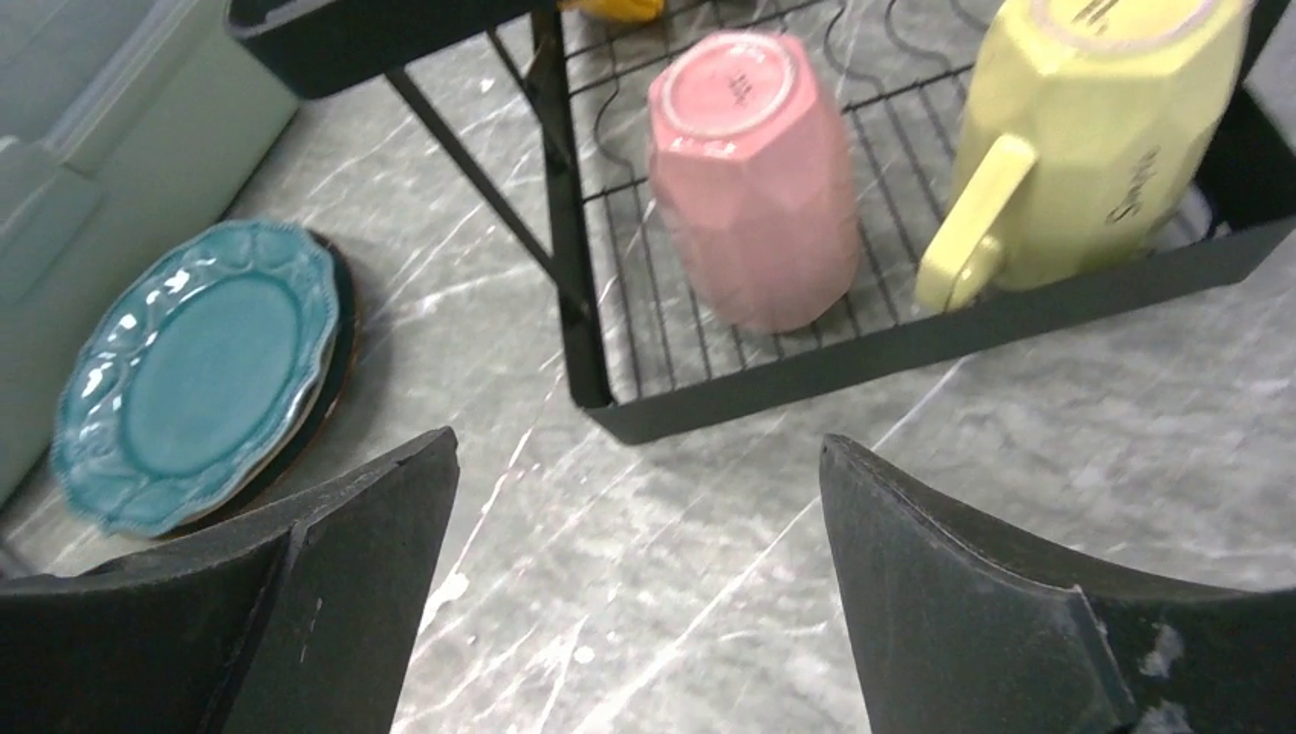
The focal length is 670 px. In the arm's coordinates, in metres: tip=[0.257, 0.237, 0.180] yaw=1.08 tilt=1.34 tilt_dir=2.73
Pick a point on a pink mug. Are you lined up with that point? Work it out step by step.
Pink mug: at (749, 149)
Spot straight below the gripper: (771, 568)
Offset right in the image ≈ 0.025 m (as if seen from straight overhead; perspective puts the point's pixel left of the landing spot)
Offset up in the image ≈ 0.113 m
Image right, in the arm's axes = (cos(yaw), sin(yaw)) = (cos(1.08), sin(1.08)) = (0.471, 0.882)
Image up, in the arm's axes = (-sin(yaw), cos(yaw)) = (-0.882, 0.471)
Move = offset right × image right + offset up × image up = 0.025 × (0.471, 0.882) + 0.113 × (-0.882, 0.471) = (-0.088, 0.075) m
Target = tip + move = (0.257, 0.237) + (-0.088, 0.075) = (0.169, 0.312) m
Distance to move = √((-0.088)² + 0.075²) = 0.116 m
Lined up (within 0.02 m)? 0.116 ≥ 0.02, so no
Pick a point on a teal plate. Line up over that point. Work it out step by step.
Teal plate: at (200, 363)
Spot straight below the gripper: (771, 568)
Offset right in the image ≈ -0.343 m
Offset up in the image ≈ 0.132 m
Image right, in the arm's axes = (cos(yaw), sin(yaw)) = (cos(1.08), sin(1.08)) = (0.471, 0.882)
Image up, in the arm's axes = (-sin(yaw), cos(yaw)) = (-0.882, 0.471)
Move = offset right × image right + offset up × image up = -0.343 × (0.471, 0.882) + 0.132 × (-0.882, 0.471) = (-0.278, -0.240) m
Target = tip + move = (0.257, 0.237) + (-0.278, -0.240) = (-0.021, -0.003) m
Distance to move = √((-0.278)² + (-0.240)²) = 0.367 m
Lined up before the move (within 0.02 m)? 0.367 ≥ 0.02, so no
